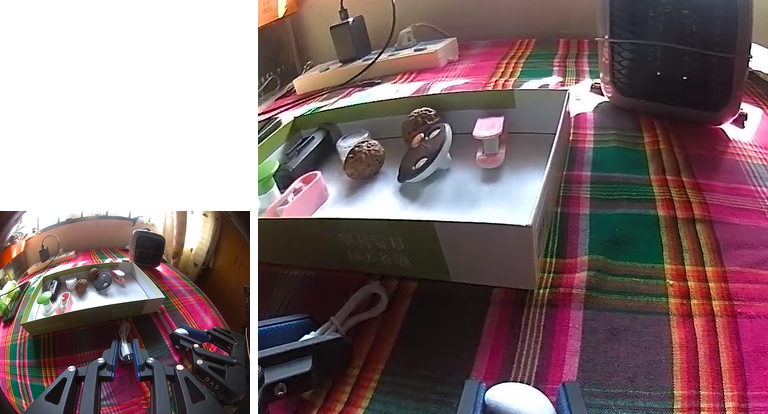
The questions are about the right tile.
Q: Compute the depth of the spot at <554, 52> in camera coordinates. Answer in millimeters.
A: 487 millimeters
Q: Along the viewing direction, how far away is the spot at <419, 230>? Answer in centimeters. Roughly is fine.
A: 15 centimeters
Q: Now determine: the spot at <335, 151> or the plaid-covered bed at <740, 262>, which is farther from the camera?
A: the spot at <335, 151>
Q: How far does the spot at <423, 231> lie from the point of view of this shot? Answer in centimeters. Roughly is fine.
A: 15 centimeters
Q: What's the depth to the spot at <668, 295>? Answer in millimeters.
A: 151 millimeters
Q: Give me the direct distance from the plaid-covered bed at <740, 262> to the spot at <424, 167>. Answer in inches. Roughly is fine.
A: 7 inches
